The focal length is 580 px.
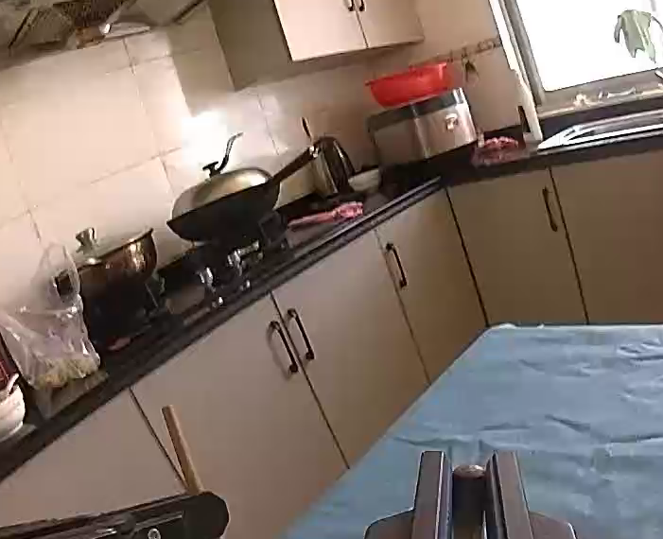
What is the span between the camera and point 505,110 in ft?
6.83

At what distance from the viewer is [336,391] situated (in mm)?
1376

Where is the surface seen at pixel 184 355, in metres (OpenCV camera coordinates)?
(-0.290, 0.160, 1.104)

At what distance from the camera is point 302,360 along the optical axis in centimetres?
131.2

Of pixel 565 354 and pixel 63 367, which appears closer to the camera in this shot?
pixel 565 354

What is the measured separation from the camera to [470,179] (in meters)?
1.70

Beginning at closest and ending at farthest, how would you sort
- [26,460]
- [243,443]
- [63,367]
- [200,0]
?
[26,460] → [63,367] → [243,443] → [200,0]

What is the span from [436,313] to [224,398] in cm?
76.7

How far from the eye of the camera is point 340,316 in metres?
1.42

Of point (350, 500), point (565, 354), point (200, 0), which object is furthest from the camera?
point (200, 0)

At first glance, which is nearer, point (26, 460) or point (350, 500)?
point (350, 500)

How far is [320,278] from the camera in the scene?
1378 millimetres

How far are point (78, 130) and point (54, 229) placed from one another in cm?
28.7

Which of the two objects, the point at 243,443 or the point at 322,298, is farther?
the point at 322,298

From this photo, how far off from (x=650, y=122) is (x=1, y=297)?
6.101 ft

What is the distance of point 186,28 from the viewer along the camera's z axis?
5.847ft

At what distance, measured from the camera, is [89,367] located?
103.2cm

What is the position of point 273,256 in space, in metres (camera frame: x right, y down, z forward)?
(-0.142, -0.032, 1.422)

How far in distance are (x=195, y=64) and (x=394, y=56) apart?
2.935ft

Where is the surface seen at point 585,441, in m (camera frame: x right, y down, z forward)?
(0.210, 0.144, 0.439)

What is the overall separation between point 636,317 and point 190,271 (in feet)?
4.17

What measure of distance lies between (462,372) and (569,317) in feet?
3.84

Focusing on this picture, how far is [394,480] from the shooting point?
49.5cm
